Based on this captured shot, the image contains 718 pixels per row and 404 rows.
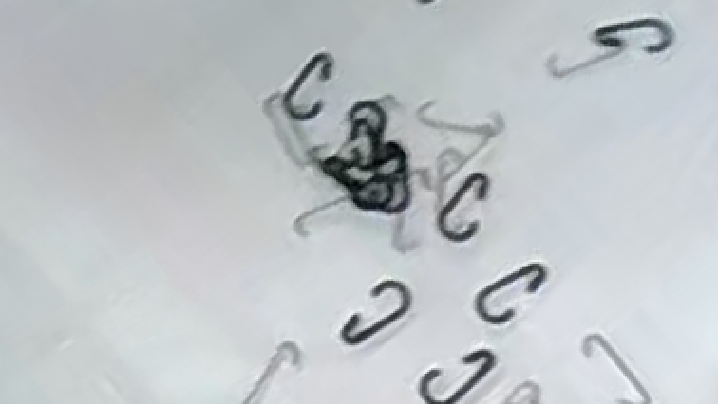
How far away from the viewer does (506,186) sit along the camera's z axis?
2.072ft

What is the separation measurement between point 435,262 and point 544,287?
51mm

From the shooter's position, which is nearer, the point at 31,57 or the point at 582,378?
the point at 582,378

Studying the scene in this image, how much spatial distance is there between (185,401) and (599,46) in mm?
264

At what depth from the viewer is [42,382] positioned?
60.1 centimetres

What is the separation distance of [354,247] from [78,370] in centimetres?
13.6

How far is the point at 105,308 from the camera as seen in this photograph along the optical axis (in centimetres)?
61.8

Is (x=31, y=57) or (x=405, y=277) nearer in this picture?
(x=405, y=277)

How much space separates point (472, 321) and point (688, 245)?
0.11 meters

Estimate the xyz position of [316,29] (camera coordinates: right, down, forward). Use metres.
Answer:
(-0.021, -0.085, 0.666)

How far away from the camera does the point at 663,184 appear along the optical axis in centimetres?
63.0

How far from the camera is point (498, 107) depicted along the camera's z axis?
25.48 inches

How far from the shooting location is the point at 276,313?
0.61 metres

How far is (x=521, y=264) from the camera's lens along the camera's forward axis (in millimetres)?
617

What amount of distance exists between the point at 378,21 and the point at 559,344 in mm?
186

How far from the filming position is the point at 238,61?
2.187 feet

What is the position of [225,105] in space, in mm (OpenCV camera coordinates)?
(-65, -47, 658)

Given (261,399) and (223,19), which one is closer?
(261,399)

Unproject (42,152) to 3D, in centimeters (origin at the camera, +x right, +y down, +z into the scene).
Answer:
(-15.3, -2.4, 65.8)

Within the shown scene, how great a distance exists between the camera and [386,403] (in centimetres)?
59.5

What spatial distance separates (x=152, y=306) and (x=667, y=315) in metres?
0.24
